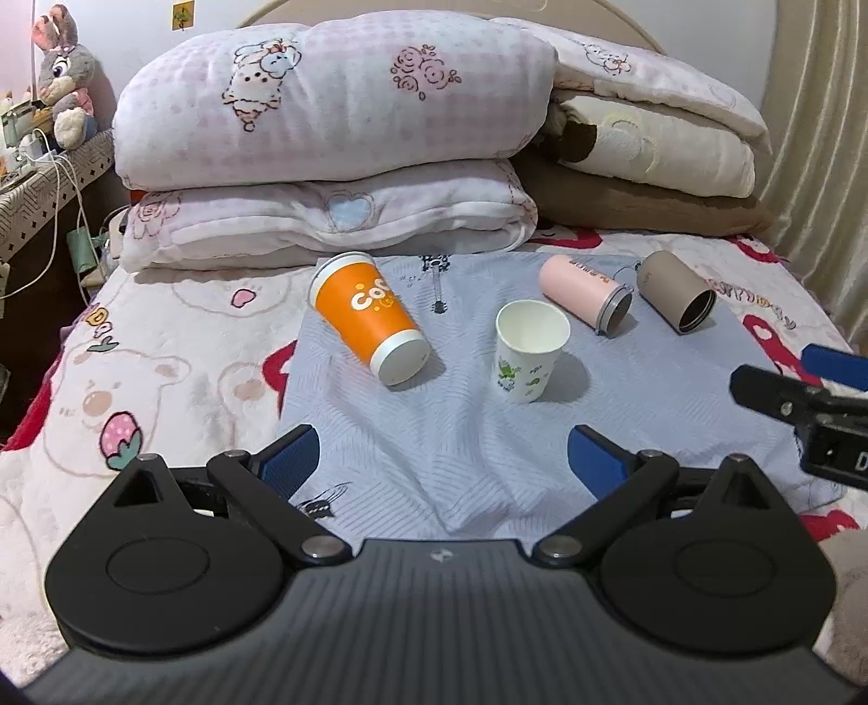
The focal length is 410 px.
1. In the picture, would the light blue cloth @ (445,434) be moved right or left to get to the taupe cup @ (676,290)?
right
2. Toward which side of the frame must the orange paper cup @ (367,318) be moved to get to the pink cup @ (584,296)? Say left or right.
right
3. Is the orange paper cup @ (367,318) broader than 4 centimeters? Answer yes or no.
Yes
